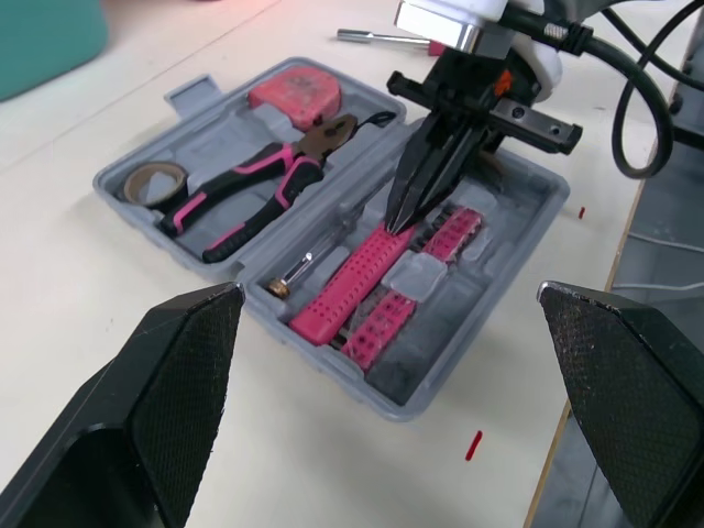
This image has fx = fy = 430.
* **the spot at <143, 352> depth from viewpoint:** 6.5 cm.
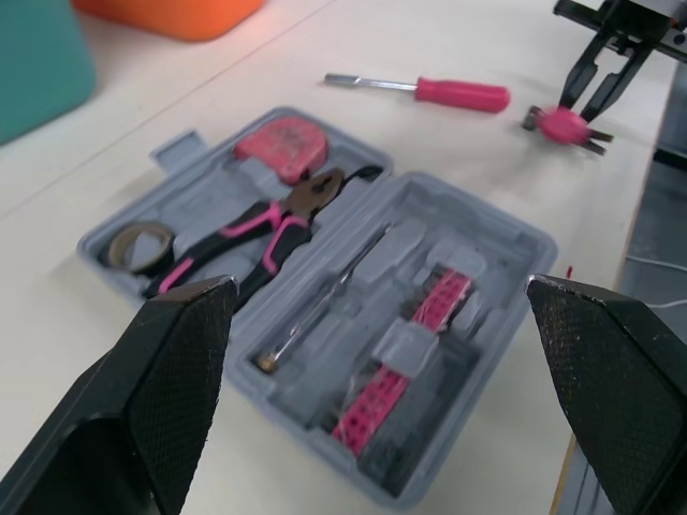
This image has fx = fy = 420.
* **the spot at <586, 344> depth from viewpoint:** 7.9 cm.
